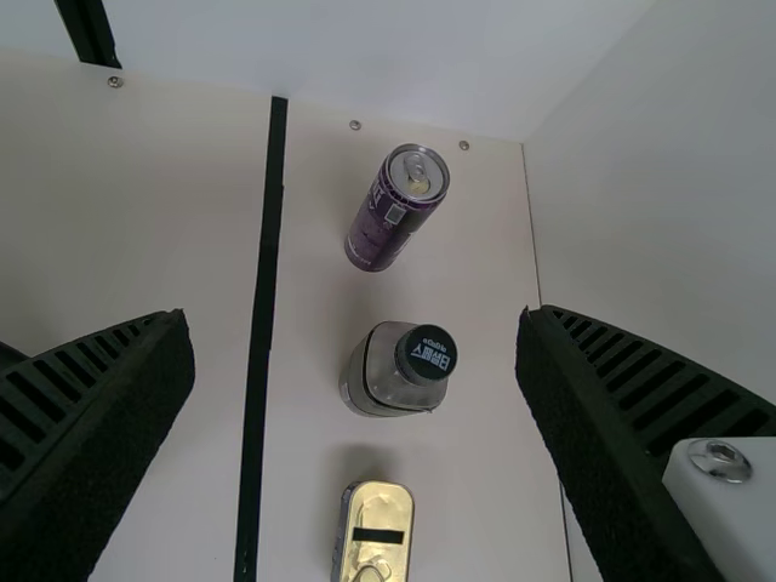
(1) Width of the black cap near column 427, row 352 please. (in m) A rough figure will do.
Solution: 0.04 m.
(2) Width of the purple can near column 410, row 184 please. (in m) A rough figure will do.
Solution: 0.05 m.
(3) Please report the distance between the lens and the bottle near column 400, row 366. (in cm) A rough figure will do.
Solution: 32 cm.
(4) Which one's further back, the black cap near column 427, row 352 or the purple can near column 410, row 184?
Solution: The purple can.
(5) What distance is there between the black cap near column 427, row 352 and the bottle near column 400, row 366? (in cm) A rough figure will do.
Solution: 2 cm.
